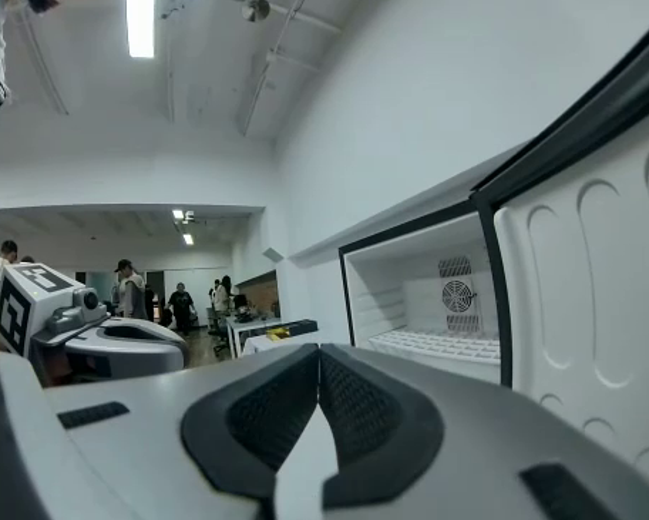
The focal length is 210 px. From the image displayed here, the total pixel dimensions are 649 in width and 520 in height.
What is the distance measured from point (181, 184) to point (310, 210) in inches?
55.26

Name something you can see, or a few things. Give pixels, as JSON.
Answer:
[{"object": "ceiling strip light", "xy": [143, 22]}]

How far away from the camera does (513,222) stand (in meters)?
0.166

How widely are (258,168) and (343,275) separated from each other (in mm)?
2214

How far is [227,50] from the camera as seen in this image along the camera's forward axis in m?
1.236

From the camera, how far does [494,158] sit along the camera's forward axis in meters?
0.581

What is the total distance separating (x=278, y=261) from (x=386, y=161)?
167.2cm

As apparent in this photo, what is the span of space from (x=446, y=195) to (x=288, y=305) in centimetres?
178.8

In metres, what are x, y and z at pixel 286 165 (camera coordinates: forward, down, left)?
(2.145, -1.014, 0.406)

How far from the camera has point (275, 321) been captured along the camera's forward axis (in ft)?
8.230

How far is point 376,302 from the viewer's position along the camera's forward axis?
58.4 cm

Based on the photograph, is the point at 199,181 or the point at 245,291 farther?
the point at 245,291

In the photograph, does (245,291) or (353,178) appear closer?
(353,178)

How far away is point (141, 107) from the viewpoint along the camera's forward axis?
1572mm

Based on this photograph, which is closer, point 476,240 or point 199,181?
point 476,240

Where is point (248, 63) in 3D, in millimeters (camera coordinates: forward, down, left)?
(1435, -1810, 699)

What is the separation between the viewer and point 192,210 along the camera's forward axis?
6.692 feet

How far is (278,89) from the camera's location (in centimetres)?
167.5
